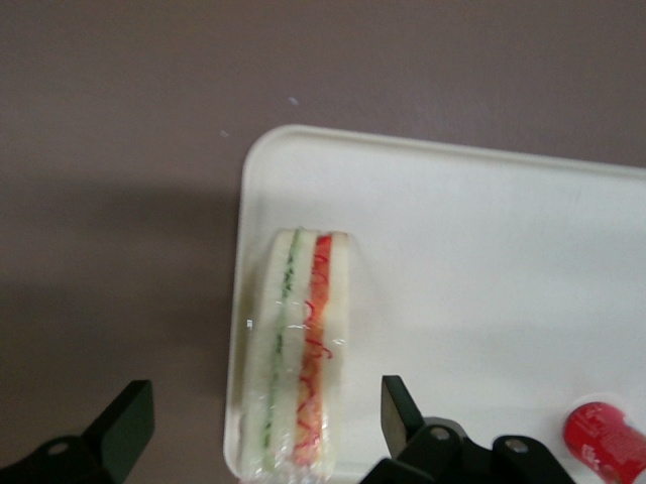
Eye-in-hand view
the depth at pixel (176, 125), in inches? 10.2 inches
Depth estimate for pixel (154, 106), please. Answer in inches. 10.1 inches
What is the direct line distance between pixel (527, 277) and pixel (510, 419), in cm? 11.4 centimetres
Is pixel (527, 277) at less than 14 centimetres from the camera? no
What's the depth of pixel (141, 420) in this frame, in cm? 13.4 centimetres
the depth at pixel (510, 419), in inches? 11.9 inches
